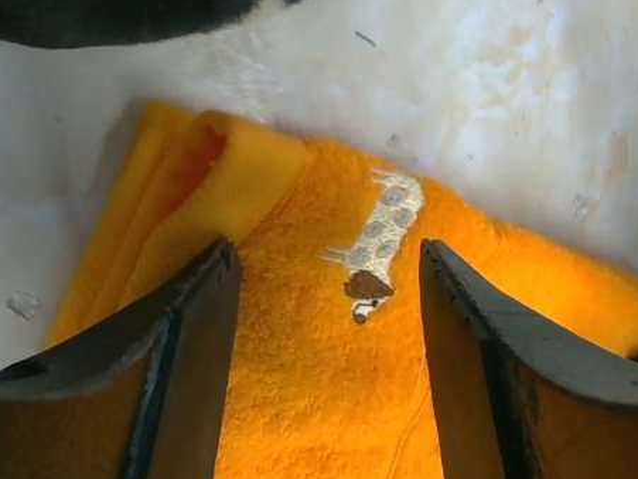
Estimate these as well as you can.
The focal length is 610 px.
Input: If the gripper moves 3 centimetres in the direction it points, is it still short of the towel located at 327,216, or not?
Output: No
